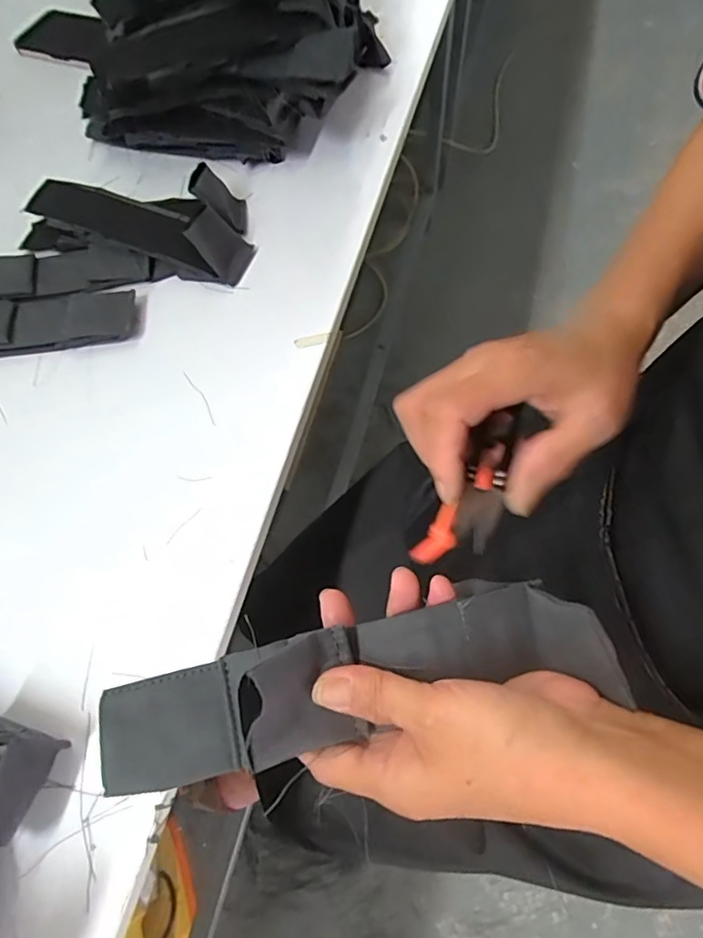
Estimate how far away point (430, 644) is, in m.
0.198
